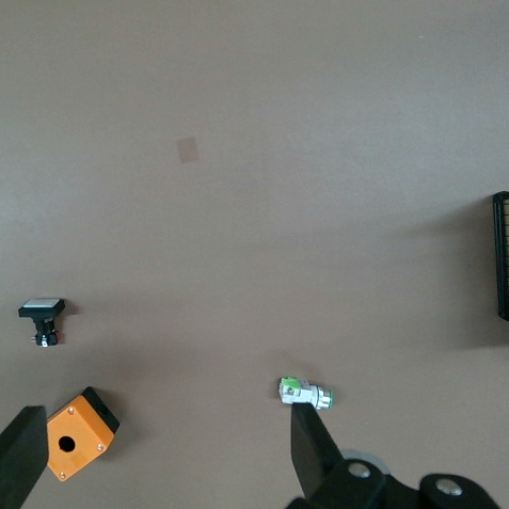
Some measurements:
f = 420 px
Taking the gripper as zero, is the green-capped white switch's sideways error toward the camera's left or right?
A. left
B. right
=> B
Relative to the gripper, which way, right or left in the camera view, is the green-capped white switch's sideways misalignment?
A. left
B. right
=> B
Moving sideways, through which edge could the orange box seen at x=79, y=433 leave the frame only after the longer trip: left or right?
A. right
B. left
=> A
